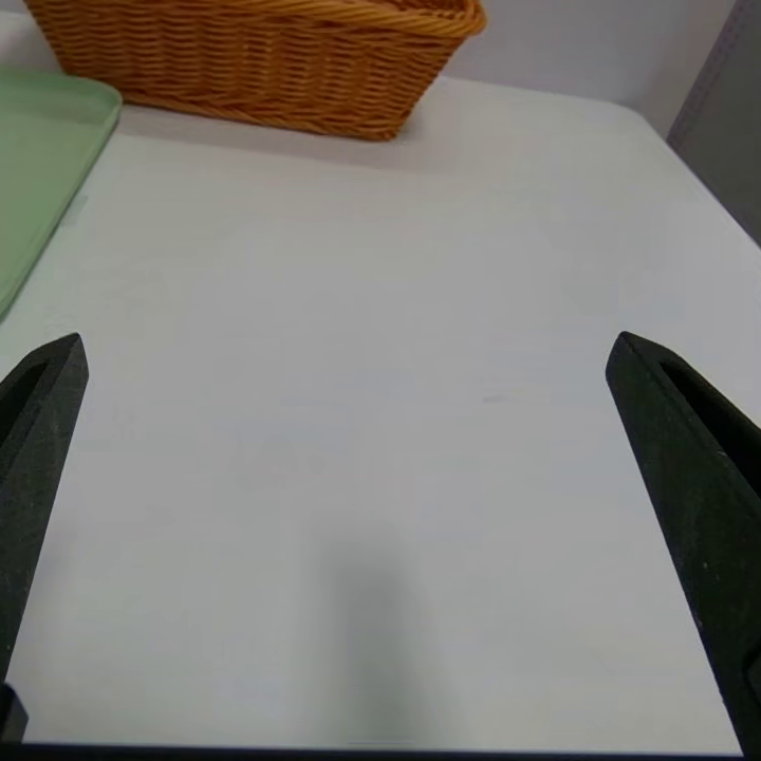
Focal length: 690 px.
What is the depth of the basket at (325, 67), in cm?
43.6
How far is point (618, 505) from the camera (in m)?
0.245
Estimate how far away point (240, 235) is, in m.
0.347
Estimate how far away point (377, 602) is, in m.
0.205
